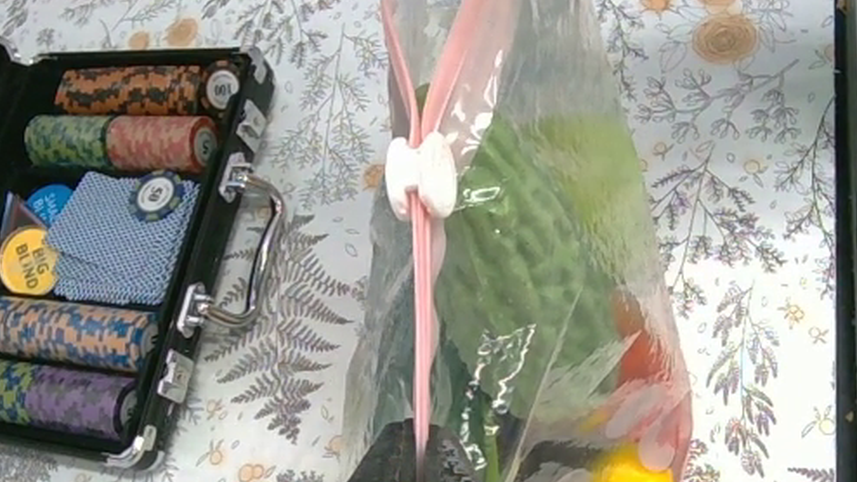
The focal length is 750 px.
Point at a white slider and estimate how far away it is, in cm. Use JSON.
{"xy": [418, 167], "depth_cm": 13.6}
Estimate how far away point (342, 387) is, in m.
0.456
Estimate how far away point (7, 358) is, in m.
0.492
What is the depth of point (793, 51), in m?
0.461
